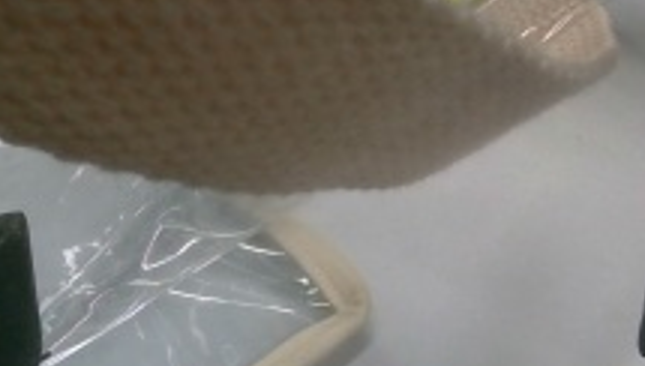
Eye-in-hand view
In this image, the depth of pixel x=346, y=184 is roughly 66 mm.
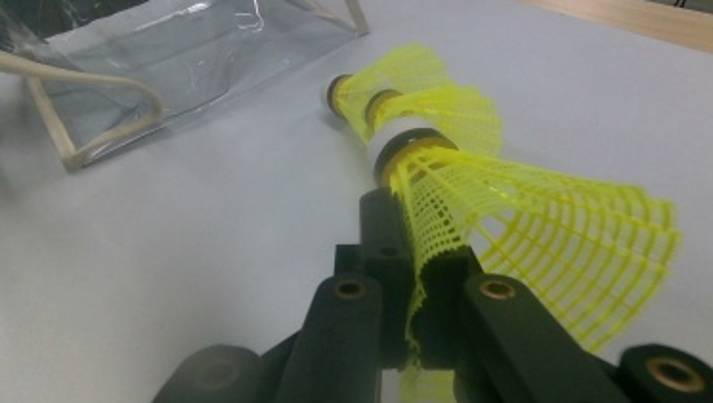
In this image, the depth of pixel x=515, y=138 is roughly 233 mm.
